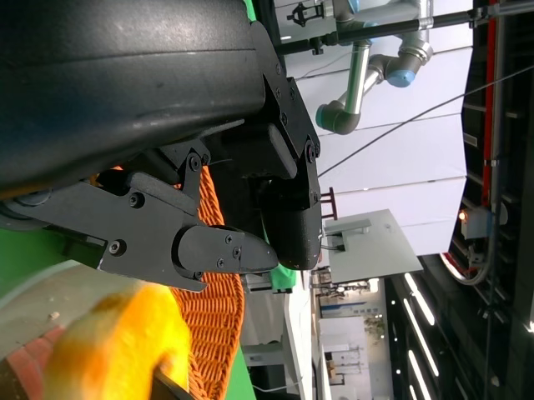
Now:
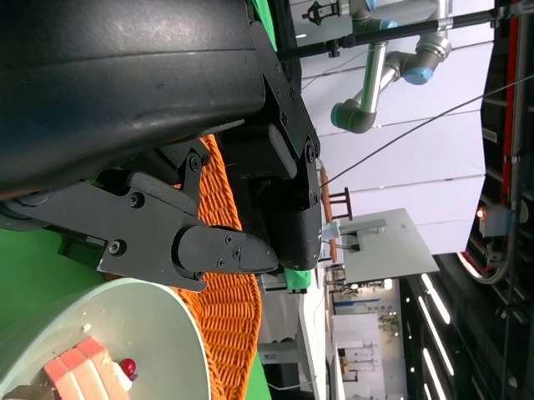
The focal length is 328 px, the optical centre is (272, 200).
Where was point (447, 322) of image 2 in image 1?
[432, 323]
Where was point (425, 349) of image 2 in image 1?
[410, 351]
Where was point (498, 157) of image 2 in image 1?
[479, 161]
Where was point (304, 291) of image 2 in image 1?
[290, 290]
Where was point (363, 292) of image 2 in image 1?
[349, 295]
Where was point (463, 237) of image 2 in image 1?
[445, 238]
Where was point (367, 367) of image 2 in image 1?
[354, 370]
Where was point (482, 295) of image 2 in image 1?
[465, 296]
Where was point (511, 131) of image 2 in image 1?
[490, 135]
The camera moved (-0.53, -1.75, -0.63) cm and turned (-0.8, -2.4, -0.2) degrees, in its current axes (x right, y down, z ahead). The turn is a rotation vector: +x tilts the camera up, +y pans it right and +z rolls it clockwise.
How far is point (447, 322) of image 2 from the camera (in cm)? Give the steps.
Match in image 1: (432, 323)
Lens distortion: small
Without the rotation = (432, 323) rotated by (0.8, 2.4, 0.2) degrees = (448, 321)
Parallax in x = 448 - 447 = 1 px, too small to triangulate
Depth ≈ 512.1 cm
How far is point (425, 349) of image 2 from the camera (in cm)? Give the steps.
Match in image 1: (410, 351)
Lens distortion: small
Without the rotation = (410, 351) rotated by (0.8, 2.4, 0.2) degrees = (425, 349)
Parallax in x = 425 - 425 = 0 px, too small to triangulate
Depth ≈ 516.2 cm
